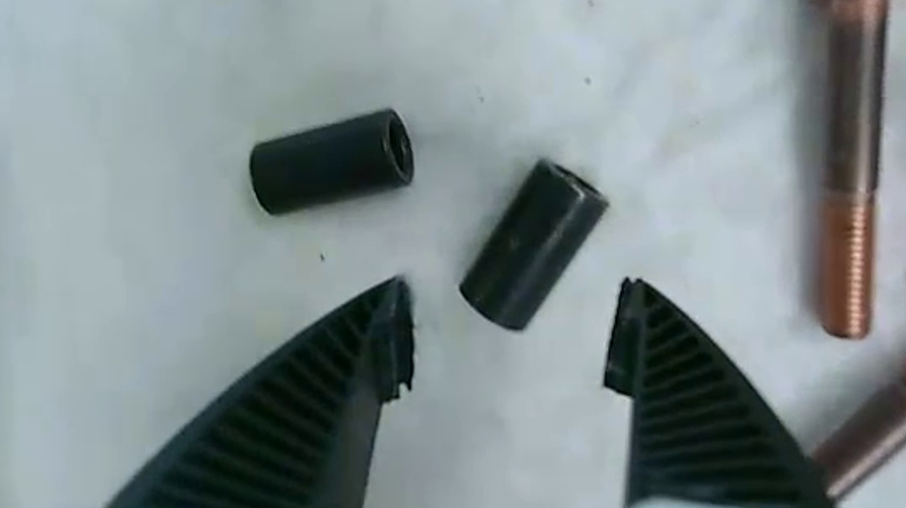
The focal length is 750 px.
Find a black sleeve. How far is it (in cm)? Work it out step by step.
Location: (530, 246)
Opposite edges: (484, 317), (577, 177)
Size in the image = sqrt((577 - 484)**2 + (317 - 177)**2) = 168 px
Real size ~ 3.8 cm
Depth = focal length * real size / size in the image = 750 * 3.8 / 168 = 17.0 cm
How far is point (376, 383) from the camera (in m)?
0.12
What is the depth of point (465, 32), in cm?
18.2
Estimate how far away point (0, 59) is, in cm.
21.3
